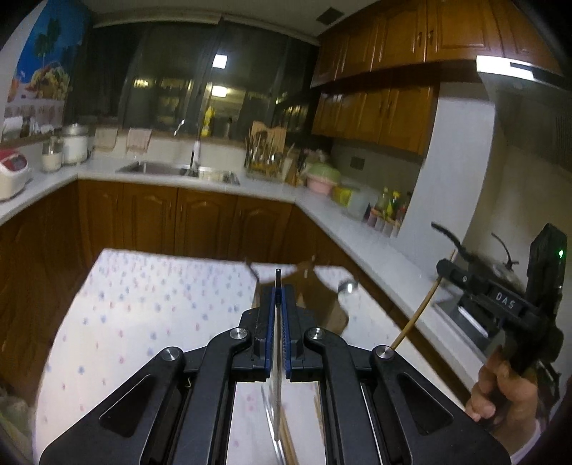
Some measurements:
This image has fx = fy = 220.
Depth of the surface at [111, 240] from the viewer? 44.6 inches or so.
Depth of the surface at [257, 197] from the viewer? 51.0 inches or so.
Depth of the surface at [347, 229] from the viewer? 39.5 inches or so.
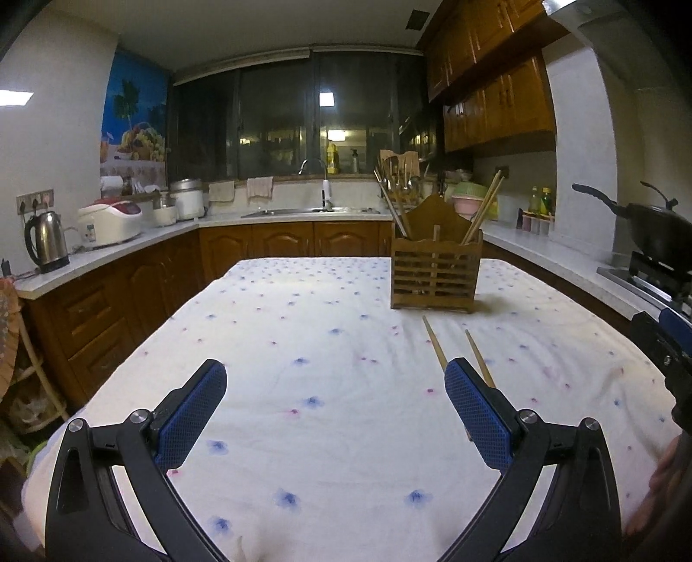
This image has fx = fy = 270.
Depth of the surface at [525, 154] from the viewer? 45.1 inches or so.
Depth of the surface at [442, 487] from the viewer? 5.4 inches or so.
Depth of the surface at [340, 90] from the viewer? 68.9 inches or so.
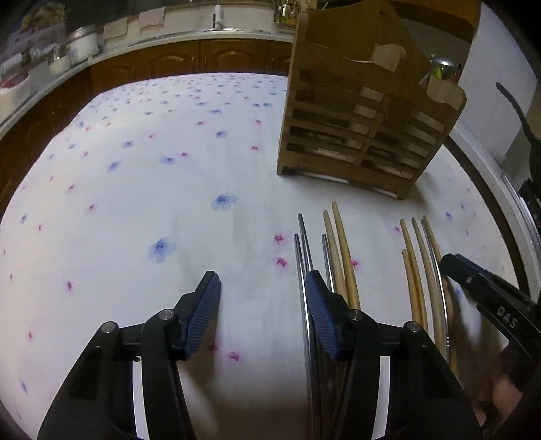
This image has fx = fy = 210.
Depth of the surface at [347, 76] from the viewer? 4.0 inches or so.
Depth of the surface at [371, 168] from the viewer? 6.4 inches or so.
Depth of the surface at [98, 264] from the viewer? 4.5 inches or so.
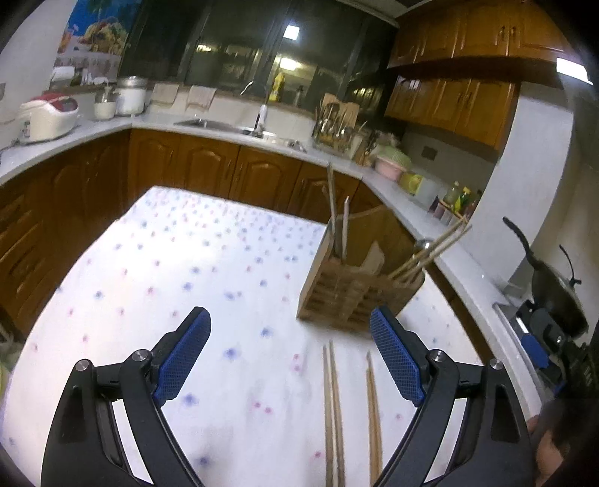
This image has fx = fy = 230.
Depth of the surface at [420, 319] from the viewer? 15.7 inches or so.
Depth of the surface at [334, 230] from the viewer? 10.9 inches or so.
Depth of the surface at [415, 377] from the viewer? 2.5 inches or so.
